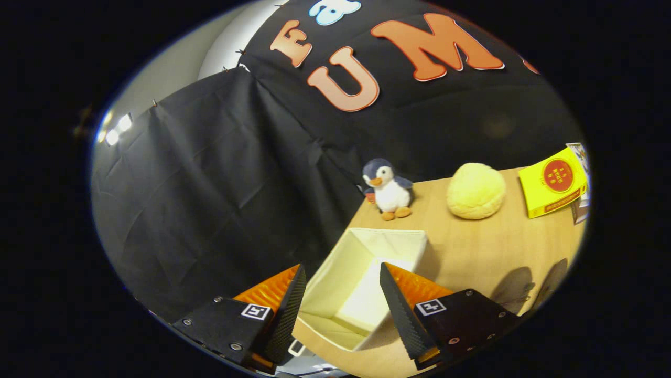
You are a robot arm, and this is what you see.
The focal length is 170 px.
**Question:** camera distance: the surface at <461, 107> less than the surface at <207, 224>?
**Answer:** yes

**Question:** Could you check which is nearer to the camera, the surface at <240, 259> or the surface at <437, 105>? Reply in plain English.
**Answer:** Of the surface at <240, 259> and the surface at <437, 105>, the shallower in depth is the surface at <437, 105>.

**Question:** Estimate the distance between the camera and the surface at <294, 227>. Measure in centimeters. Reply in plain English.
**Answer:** The camera is separated from the surface at <294, 227> by 91.1 centimetres.

